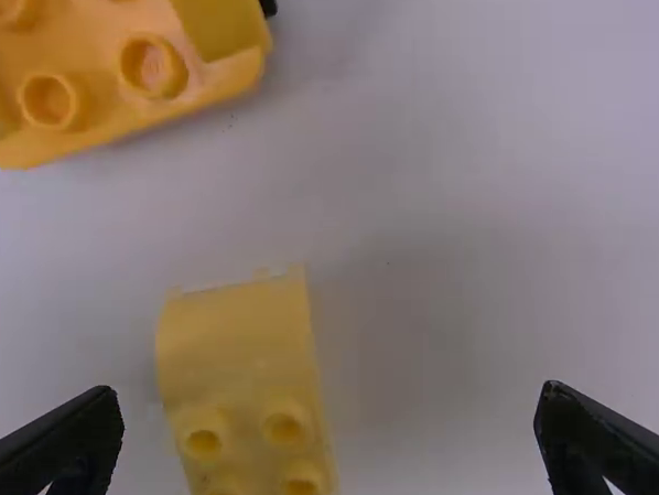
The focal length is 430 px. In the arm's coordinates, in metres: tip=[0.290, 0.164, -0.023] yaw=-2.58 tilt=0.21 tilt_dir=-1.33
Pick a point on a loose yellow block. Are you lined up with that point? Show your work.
Loose yellow block: at (240, 361)
Where the gripper would land: (327, 408)
Error right in the picture: about -0.017 m
Error up in the picture: about 0.016 m
Picture right, in the arm's axes = (cos(yaw), sin(yaw)) = (cos(-2.58), sin(-2.58)) = (-0.846, -0.533)
Picture up, in the arm's axes = (-sin(yaw), cos(yaw)) = (0.533, -0.846)
Move = error right * picture right + error up * picture up = -0.017 * (-0.846, -0.533) + 0.016 * (0.533, -0.846) = (0.023, -0.004) m
Target = tip + move = (0.290, 0.164) + (0.023, -0.004) = (0.313, 0.160) m
Distance to move = sqrt(0.023^2 + (-0.004)^2) = 0.023 m
Lined up (within 0.02 m)? 0.023 >= 0.02, so no
